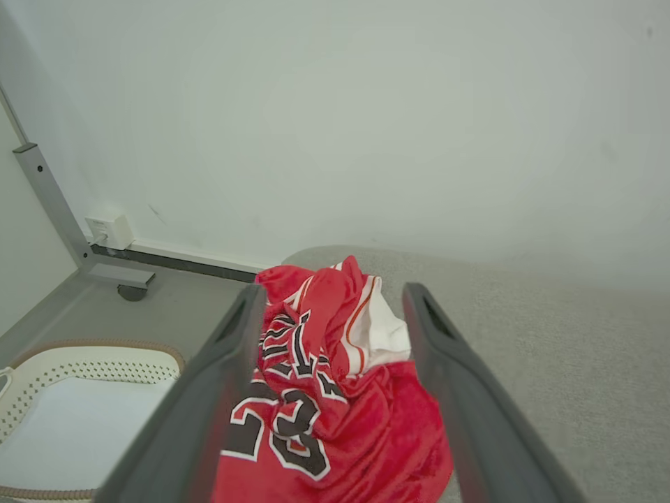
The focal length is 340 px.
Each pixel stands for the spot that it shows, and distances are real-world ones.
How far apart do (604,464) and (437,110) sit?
0.482 m

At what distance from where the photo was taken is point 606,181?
1.816ft

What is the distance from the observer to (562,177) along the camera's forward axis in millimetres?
566

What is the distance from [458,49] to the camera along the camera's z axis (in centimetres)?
49.1

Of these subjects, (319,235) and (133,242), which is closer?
(319,235)

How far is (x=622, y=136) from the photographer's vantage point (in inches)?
20.09

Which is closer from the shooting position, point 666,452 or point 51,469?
point 666,452

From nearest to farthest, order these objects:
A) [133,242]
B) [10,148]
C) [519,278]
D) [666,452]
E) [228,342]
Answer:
[228,342] → [666,452] → [519,278] → [10,148] → [133,242]

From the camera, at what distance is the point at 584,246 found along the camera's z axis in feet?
2.068

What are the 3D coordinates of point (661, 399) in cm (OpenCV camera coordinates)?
(25.9, 11.8, 27.3)

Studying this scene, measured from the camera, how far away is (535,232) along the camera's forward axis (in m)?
0.634

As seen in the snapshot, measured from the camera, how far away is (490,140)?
0.555 meters

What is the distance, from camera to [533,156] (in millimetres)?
556

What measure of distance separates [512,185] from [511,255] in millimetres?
149

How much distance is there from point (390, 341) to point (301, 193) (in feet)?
1.542

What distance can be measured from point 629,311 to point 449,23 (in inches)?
16.74

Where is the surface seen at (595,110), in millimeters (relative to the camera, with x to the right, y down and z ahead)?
(379, -206, 498)

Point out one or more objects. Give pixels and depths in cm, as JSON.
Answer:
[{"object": "garment", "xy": [326, 420], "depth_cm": 22.1}, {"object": "table", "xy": [612, 391], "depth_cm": 27.9}]
